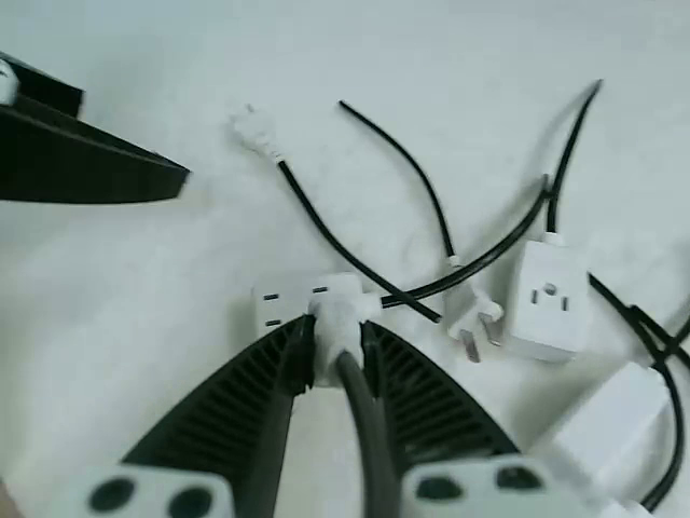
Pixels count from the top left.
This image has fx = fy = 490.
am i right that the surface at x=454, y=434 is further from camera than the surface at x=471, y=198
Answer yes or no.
no
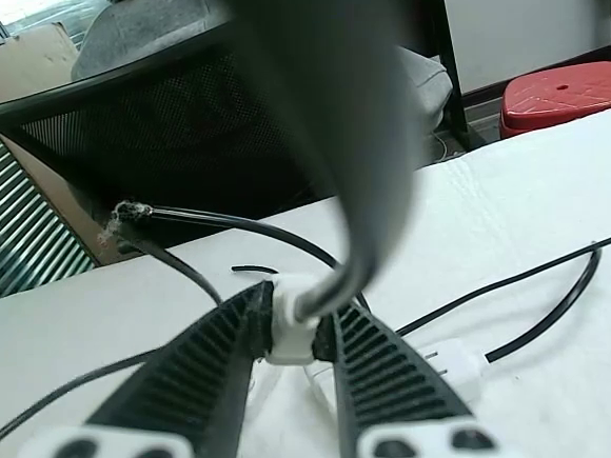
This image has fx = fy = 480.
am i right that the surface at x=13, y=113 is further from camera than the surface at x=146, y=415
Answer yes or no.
yes
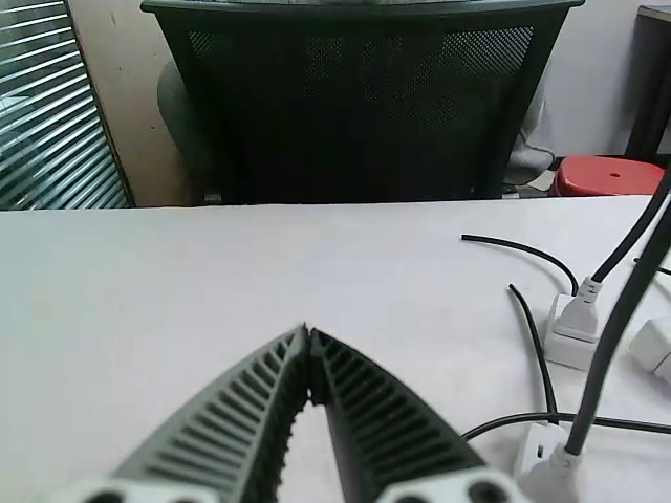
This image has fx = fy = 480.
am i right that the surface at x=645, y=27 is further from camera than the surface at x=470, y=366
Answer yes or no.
yes
